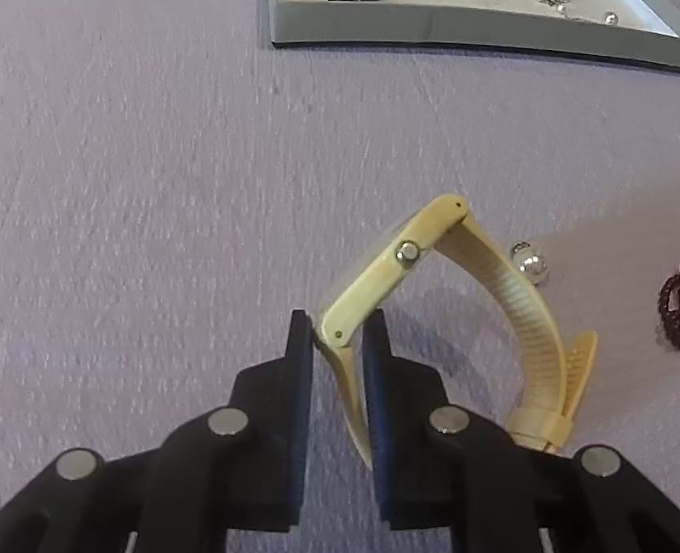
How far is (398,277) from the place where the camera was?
0.108 meters

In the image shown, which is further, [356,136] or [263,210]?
[356,136]

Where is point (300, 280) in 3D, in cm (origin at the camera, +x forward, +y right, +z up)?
(16.2, -1.3, -0.1)

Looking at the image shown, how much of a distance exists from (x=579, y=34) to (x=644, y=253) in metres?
0.140

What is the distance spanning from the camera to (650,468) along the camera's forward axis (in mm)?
132

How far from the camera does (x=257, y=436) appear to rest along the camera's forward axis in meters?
0.077

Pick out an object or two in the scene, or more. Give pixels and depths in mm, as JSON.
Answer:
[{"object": "ribbed strap", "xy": [533, 323], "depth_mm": 117}, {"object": "cream watch", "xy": [371, 287], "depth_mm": 109}]

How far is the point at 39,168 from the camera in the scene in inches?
6.98

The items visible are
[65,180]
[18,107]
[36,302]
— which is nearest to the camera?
[36,302]

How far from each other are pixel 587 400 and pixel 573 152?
11.9cm

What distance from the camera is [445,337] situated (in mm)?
155

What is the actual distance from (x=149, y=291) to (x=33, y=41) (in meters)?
0.196

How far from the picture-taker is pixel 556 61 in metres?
0.247

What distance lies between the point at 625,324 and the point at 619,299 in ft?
0.036

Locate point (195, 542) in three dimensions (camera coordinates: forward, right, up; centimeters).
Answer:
(5.5, -1.8, -3.4)

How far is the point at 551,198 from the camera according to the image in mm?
190

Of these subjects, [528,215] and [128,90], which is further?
[128,90]

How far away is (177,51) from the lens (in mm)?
223
